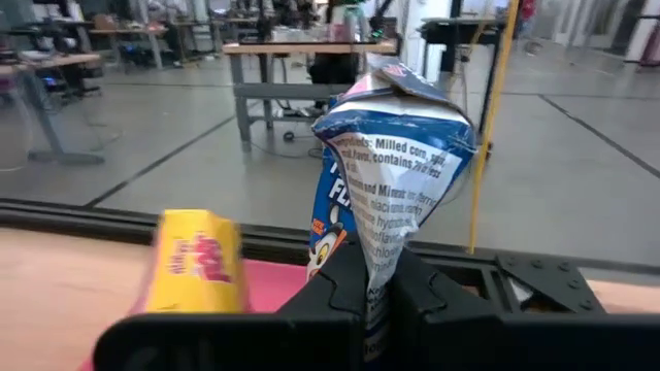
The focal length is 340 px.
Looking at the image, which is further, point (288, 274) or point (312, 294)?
point (288, 274)

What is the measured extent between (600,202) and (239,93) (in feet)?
8.32

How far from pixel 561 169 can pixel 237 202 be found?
7.417 ft

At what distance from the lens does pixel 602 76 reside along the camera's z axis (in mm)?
5049

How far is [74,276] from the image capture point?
29.6cm

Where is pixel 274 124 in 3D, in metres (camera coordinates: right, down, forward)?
(-0.581, -0.647, 3.408)

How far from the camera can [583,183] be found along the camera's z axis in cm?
218.1

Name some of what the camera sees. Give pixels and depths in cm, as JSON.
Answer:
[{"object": "packet", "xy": [392, 155], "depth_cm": 7.5}]

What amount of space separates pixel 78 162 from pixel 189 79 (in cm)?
297.5

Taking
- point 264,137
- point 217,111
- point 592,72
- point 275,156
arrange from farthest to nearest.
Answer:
point 592,72, point 217,111, point 264,137, point 275,156

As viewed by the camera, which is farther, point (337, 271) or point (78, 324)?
point (78, 324)

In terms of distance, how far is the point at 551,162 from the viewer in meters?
2.48

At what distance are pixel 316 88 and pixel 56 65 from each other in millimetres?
1782

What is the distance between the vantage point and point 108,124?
346.8cm

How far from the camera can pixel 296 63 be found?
3.72 metres

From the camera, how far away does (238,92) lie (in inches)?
101.70

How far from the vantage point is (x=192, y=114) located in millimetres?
3743

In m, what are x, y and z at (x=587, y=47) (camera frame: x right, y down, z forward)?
(4.246, -2.323, 5.485)
